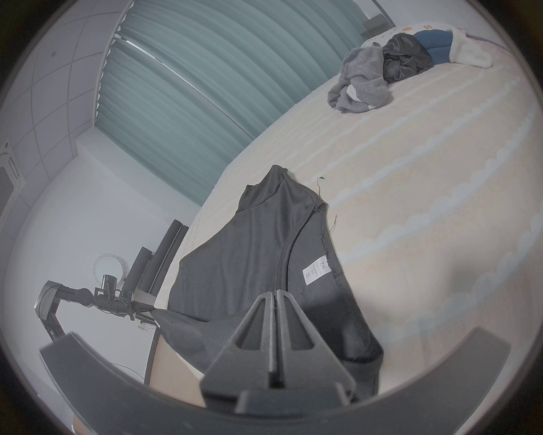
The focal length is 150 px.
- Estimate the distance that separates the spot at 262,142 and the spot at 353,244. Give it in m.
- Approx. 0.88 m.
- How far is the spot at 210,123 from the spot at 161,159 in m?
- Approx. 1.09 m.
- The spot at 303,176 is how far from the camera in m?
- Approx. 0.28 m.
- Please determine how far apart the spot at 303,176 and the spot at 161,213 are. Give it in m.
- Approx. 2.53 m.
